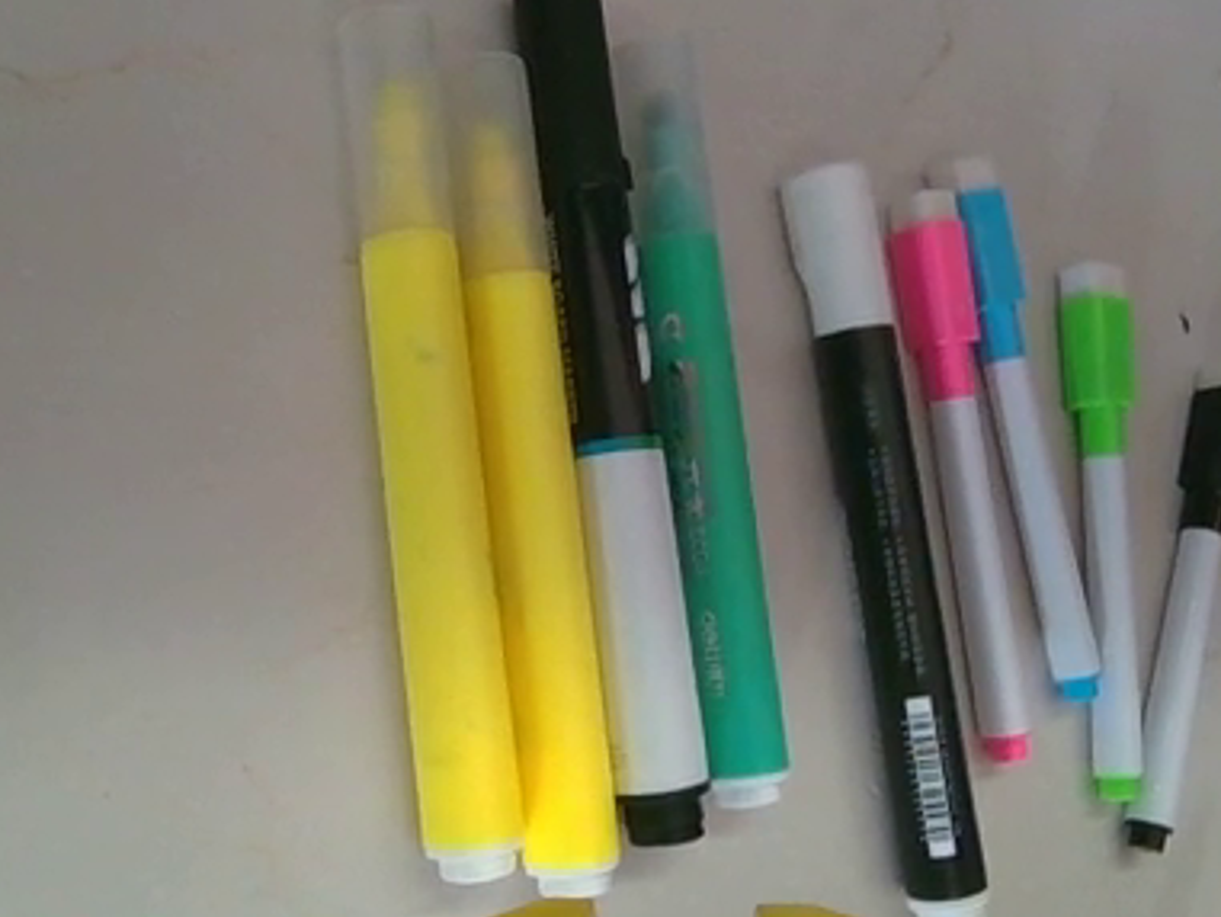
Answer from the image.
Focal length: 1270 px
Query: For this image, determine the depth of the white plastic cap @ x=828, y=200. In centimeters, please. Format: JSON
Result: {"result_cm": 23.3}
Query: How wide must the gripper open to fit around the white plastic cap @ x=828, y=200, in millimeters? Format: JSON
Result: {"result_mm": 16}
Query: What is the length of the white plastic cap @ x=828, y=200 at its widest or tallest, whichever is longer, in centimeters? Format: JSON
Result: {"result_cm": 3.0}
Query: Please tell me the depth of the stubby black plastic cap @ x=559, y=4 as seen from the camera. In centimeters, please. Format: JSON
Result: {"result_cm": 20.8}
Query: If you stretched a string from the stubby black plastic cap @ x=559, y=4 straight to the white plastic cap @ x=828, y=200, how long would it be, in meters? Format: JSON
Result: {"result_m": 0.060}
